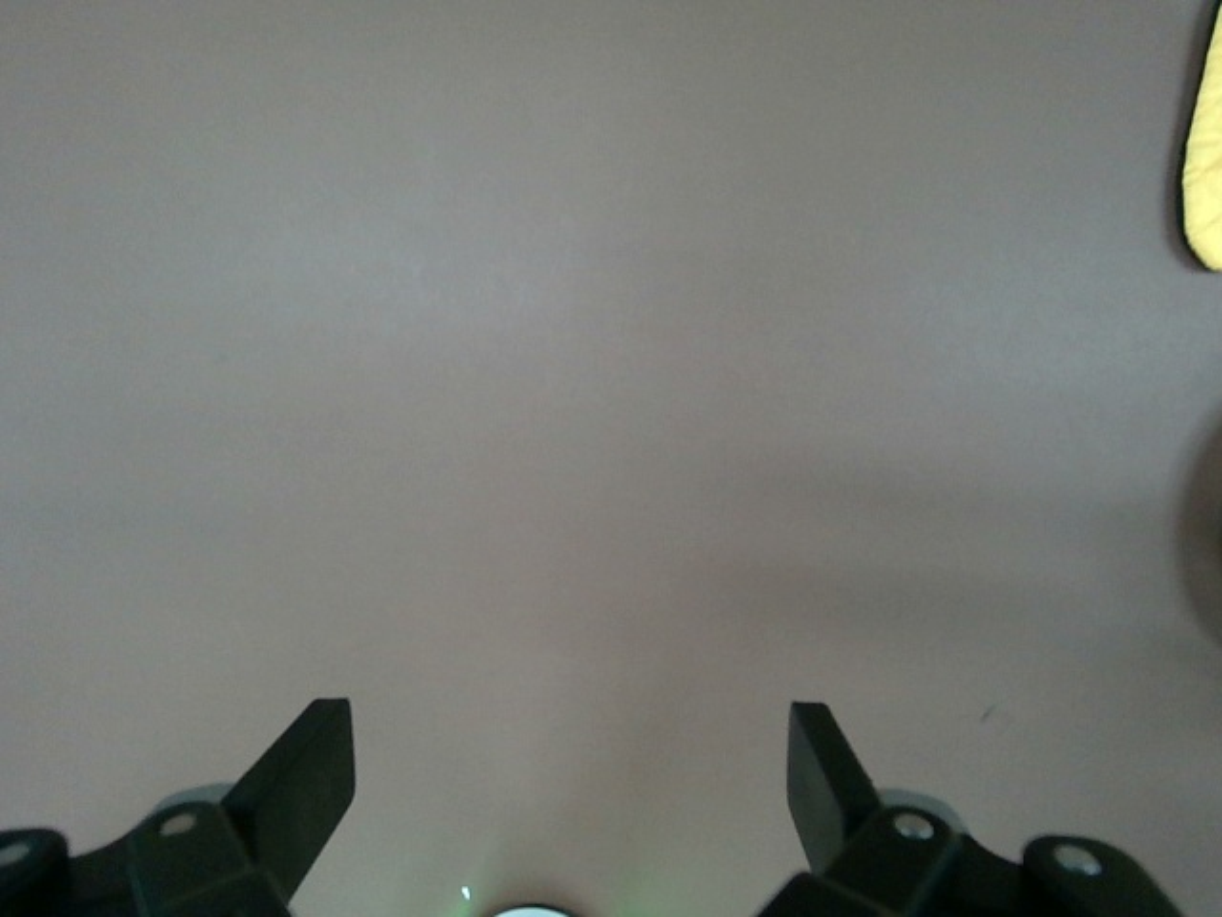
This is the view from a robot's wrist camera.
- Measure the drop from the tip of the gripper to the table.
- The drop is 48.8 cm.
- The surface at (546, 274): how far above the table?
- It's 0.0 cm up.
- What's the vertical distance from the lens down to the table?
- It's 64.1 cm up.
